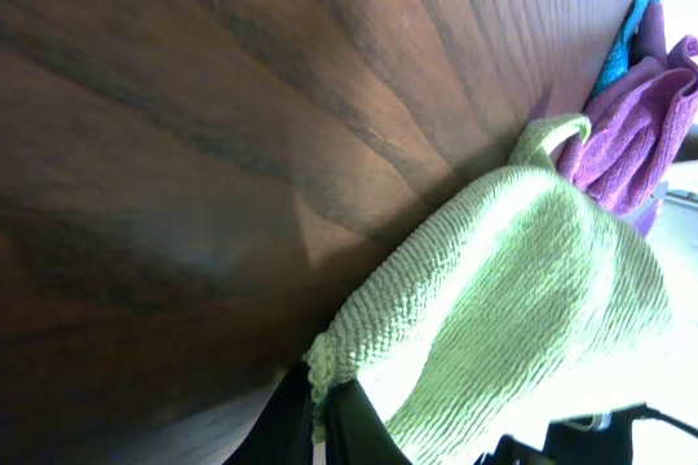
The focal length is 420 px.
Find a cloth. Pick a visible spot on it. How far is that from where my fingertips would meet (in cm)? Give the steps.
Where the fingertips would meet: pixel (312, 381), depth ≈ 9.5 cm
Cloth: pixel (641, 114), depth ≈ 40.4 cm
Ahead = object depth − fingertip depth = 40.4 − 9.5 = 30.9 cm
Right of the fingertips ≈ 31.8 cm
Down from the fingertips ≈ -15.0 cm
Distance = √(ahead² + right² + down²) = √(30.9² + 31.8² + (-15.0)²) = 46.8 cm
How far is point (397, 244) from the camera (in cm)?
12.5
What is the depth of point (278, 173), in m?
0.067
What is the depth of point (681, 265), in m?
2.326
